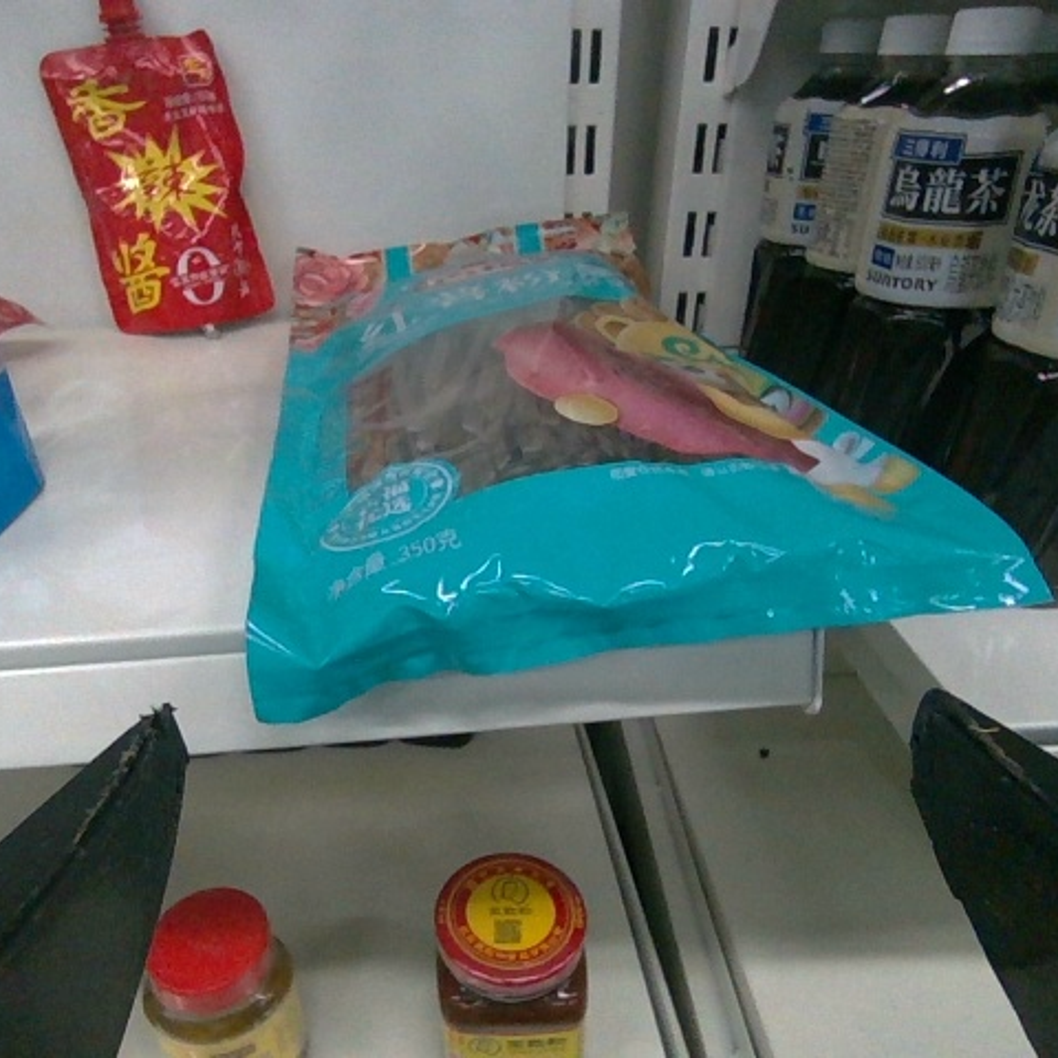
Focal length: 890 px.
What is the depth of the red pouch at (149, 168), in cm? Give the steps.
True span ≈ 9.2 cm
Endpoints: (81, 190), (241, 140)
Span in pixels = √((241 − 81)² + (190 − 140)²) = 168 px
Depth = focal length × true span / span in pixels = 890 × 9.2 / 168 = 48.7 cm
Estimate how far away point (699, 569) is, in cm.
22.3
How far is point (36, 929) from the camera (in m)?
0.07
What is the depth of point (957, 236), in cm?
35.3
